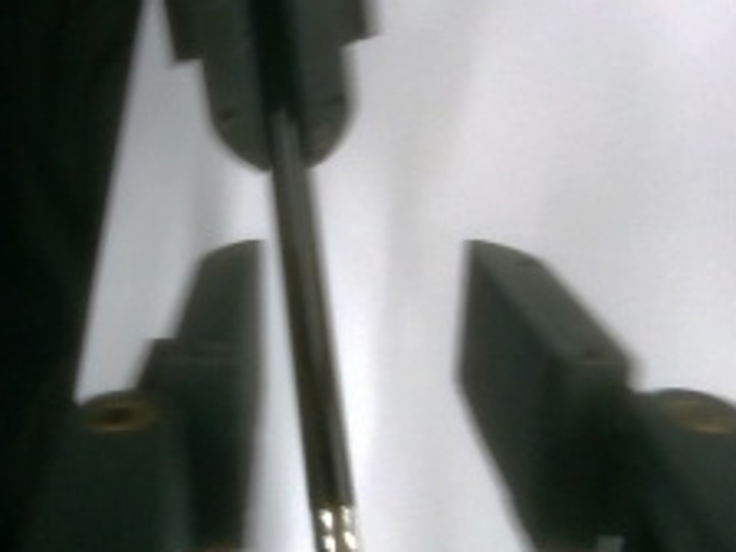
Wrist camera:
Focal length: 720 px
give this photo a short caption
robot grippers and a thin shiny rod
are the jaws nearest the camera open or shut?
open
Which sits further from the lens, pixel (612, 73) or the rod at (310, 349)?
Pixel (612, 73) is further.
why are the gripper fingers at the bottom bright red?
they aren't red, they're dark grey or black.
